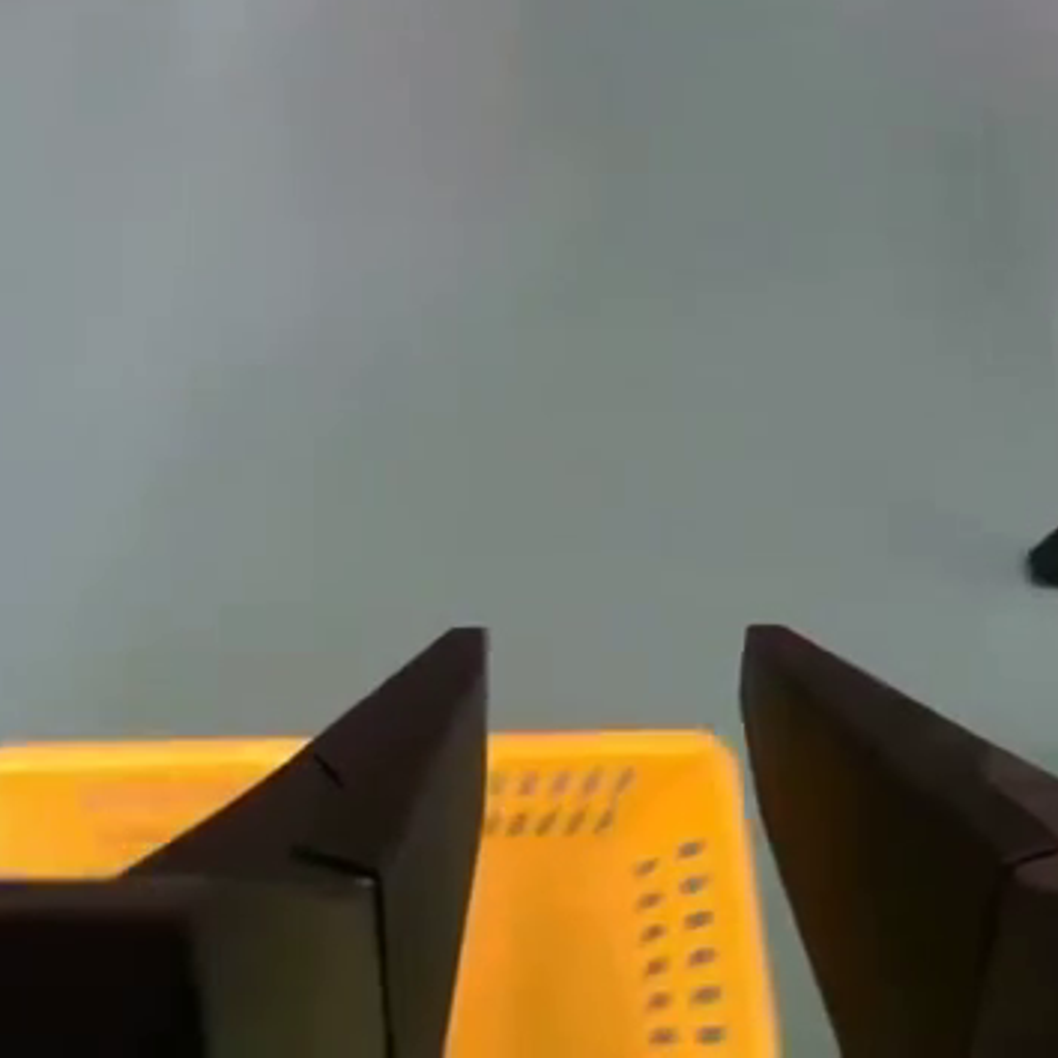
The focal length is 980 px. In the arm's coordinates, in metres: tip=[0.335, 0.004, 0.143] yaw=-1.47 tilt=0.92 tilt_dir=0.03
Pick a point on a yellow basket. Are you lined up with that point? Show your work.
Yellow basket: at (617, 942)
Spot straight below the gripper: (535, 920)
Offset right in the image ≈ 0.020 m
Offset up in the image ≈ -0.005 m
Image right, in the arm's axes = (cos(yaw), sin(yaw)) = (cos(-1.47), sin(-1.47)) = (0.101, -0.995)
Image up, in the arm's axes = (-sin(yaw), cos(yaw)) = (0.995, 0.101)
Move = offset right × image right + offset up × image up = 0.020 × (0.101, -0.995) + (-0.005) × (0.995, 0.101) = (-0.003, -0.020) m
Goal = tip + move = (0.335, 0.004) + (-0.003, -0.020) = (0.332, -0.016) m
Distance to move = √((-0.003)² + (-0.020)²) = 0.02022 m
Lined up (within 0.02 m)? 0.02022 ≥ 0.02, so no
